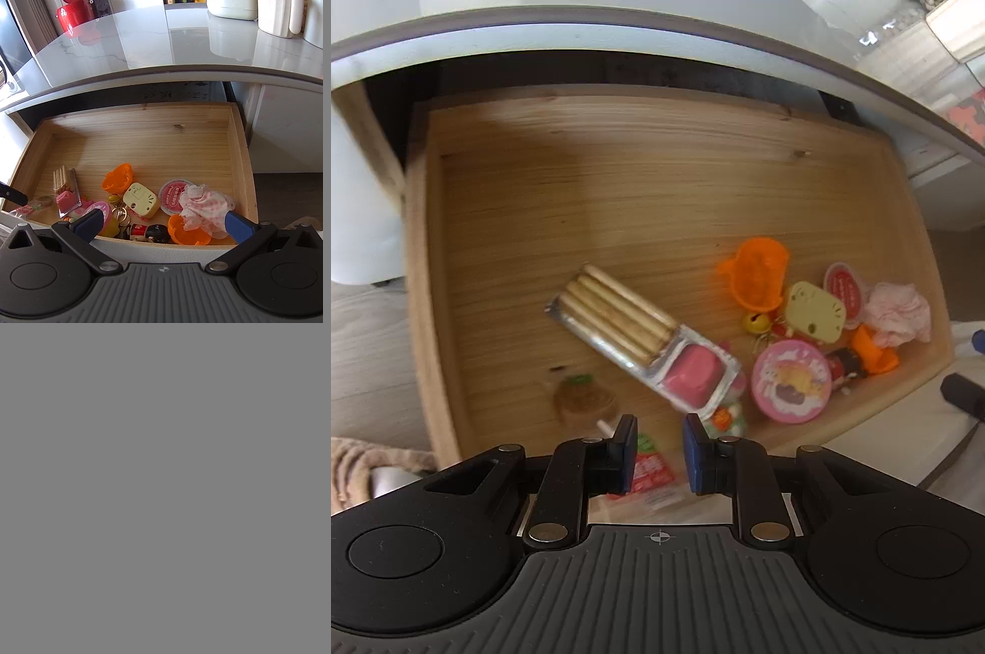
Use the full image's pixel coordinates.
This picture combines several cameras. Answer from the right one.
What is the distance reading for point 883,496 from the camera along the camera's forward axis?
64 millimetres

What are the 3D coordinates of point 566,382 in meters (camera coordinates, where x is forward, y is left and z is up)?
(0.226, 0.056, -0.034)

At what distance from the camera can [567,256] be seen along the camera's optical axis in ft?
0.768

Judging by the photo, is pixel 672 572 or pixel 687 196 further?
pixel 687 196

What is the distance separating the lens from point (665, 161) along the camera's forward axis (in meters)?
0.257

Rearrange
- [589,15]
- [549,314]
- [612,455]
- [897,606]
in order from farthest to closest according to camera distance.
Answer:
[549,314]
[612,455]
[589,15]
[897,606]

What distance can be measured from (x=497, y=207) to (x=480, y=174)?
0.090 ft

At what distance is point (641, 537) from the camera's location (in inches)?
2.33

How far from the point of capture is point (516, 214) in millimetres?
223

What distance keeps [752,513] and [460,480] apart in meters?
0.066

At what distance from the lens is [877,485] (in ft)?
0.233

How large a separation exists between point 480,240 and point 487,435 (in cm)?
12.0

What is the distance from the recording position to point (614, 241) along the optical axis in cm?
24.5

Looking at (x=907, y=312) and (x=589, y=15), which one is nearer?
(x=589, y=15)

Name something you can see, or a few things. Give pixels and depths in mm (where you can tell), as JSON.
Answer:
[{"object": "fuzzy beige slipper", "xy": [345, 468]}, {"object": "yellow cat-shaped toy", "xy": [816, 313], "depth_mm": 284}, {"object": "pink round tin", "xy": [791, 380]}, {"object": "orange cup", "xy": [758, 275]}, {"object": "wooden drawer", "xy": [426, 302]}, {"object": "red-and-green packet", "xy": [653, 471]}]

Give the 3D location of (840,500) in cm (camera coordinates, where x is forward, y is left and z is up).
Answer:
(6.6, -3.8, -3.6)

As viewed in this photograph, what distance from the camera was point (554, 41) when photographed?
0.242 feet

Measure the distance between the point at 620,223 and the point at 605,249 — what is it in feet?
0.071
